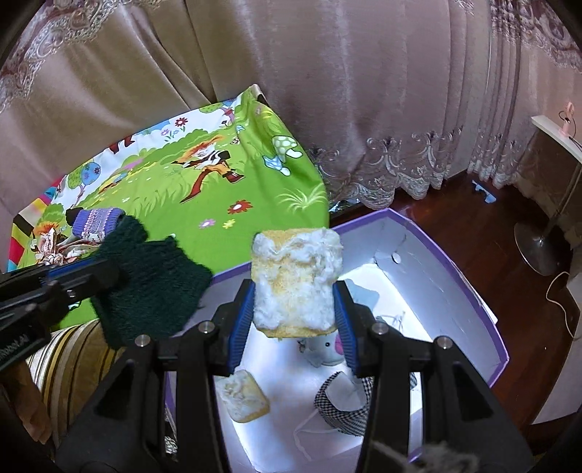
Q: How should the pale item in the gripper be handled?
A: Grip it gently from both sides and lower it slowly so it isn't crushed or dropped.
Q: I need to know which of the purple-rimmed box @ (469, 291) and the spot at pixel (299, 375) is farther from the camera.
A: the spot at pixel (299, 375)
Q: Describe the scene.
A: A black gripper holds a pale yellow and white item above a white box with a purple rim, which has several small things inside. Next to it is a surface covered in bright green cartoon-print fabric, with a dark green item near the left edge. Curtains hang behind, and the floor is dark brown.
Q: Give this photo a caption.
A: A black gripper holds a pale item over a purple-rimmed box beside a green cartoon-print cover.
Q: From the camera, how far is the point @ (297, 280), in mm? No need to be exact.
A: 121 millimeters
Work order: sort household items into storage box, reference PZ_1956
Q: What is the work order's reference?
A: PZ_1956
